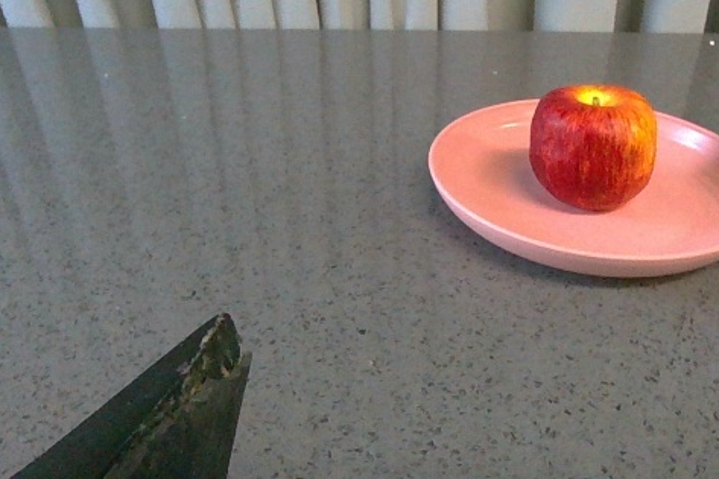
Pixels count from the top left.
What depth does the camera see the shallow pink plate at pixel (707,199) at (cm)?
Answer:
Estimated at 35.6 centimetres.
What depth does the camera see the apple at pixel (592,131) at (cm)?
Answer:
Estimated at 31.5 centimetres.
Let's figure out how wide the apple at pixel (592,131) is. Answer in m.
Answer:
About 0.067 metres across.
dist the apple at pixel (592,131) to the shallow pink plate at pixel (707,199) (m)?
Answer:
My estimate is 0.096 metres.
